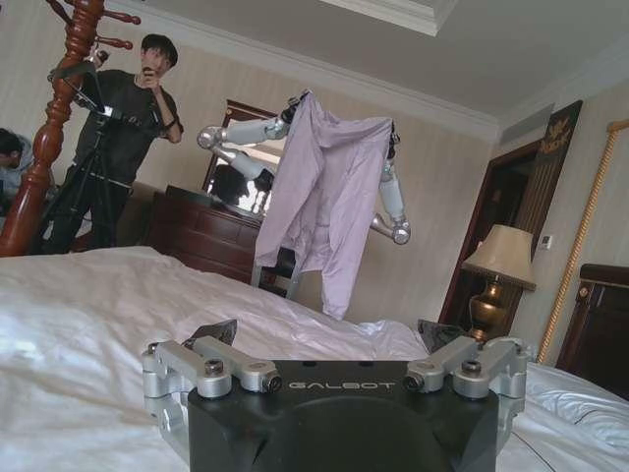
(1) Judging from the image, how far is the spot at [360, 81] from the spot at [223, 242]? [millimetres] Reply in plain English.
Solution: As the crow flies, the spot at [360, 81] to the spot at [223, 242] is 2003 mm.
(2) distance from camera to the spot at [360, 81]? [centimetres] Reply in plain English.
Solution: Along the camera's viewing axis, the spot at [360, 81] is 366.2 cm out.
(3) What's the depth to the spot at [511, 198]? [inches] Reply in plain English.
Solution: The depth of the spot at [511, 198] is 138.0 in.
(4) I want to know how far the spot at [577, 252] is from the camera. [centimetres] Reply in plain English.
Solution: Looking through the camera, the spot at [577, 252] is about 206.7 cm away.
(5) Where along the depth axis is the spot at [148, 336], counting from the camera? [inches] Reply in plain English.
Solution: Measured from the camera, the spot at [148, 336] is 30.0 in away.
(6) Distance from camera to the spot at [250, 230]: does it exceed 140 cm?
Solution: Yep.
